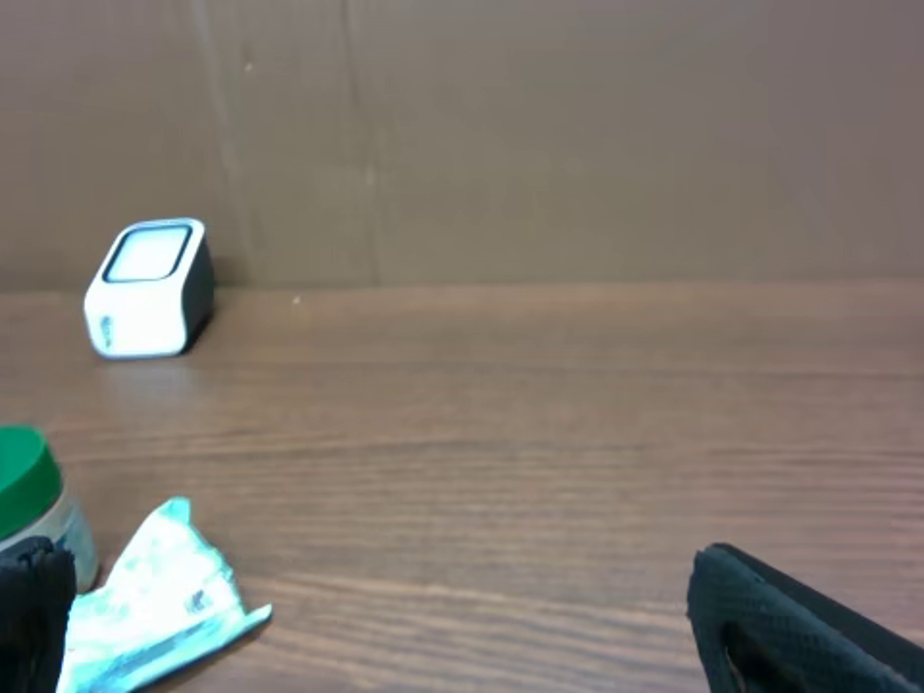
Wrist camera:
If you ran np.fliplr on the photo, which side would the soft white-and-green Kleenex tissue pack appear on, left or right?
right
To set a sponge in the opposite half of the image from the soft white-and-green Kleenex tissue pack, should the robot put it in the right or left half?
right
